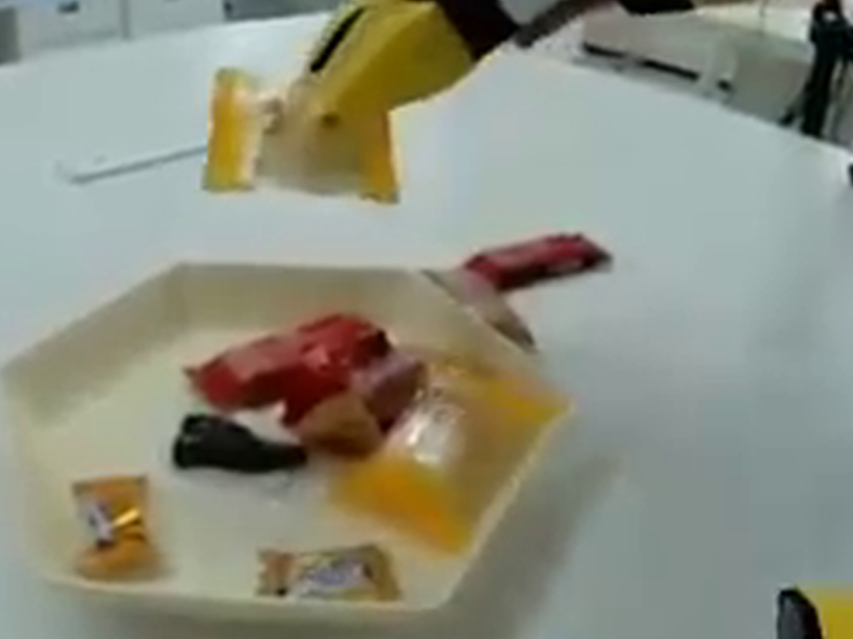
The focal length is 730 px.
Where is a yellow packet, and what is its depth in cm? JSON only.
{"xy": [260, 139], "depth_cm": 24.1}
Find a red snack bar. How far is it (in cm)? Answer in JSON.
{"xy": [298, 364], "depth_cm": 30.0}
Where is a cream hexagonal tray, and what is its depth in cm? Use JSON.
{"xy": [98, 395], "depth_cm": 30.3}
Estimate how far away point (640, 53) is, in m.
4.548
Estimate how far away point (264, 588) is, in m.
0.214
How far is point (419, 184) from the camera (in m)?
0.551
